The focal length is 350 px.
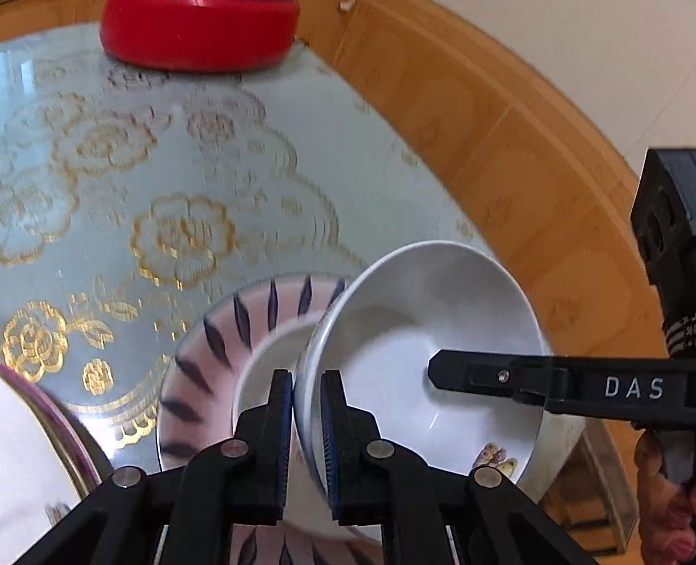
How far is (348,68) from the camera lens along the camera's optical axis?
1389 mm

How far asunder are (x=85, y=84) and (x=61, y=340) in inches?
13.98

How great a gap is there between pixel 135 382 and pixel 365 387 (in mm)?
143

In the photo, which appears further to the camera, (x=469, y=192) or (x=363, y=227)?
(x=469, y=192)

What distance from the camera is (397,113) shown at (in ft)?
4.200

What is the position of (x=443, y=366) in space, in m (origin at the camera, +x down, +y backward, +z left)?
(0.037, -0.149, -0.043)

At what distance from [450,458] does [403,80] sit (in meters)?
1.381

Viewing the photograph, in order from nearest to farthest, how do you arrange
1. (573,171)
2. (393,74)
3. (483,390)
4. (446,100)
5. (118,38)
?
1. (483,390)
2. (118,38)
3. (573,171)
4. (446,100)
5. (393,74)

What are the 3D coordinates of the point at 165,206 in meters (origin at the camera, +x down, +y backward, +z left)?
(-0.065, -0.257, 0.150)

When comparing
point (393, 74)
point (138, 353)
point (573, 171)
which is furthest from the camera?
point (393, 74)

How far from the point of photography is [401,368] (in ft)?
0.513

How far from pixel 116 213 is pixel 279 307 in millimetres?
165

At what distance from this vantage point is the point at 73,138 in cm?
24.9

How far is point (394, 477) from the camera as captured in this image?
2.59 inches

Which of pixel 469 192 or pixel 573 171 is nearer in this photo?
pixel 573 171

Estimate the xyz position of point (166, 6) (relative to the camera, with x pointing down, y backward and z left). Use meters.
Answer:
(-0.342, -0.280, 0.205)

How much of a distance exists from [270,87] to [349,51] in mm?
1211

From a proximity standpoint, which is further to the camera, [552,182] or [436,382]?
[552,182]

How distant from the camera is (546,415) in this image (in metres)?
0.310

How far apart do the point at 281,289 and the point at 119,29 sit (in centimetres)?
43.7

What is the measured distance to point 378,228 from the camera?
34.7 cm

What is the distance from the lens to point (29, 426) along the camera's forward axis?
3.88 inches

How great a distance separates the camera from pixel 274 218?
29.8 centimetres
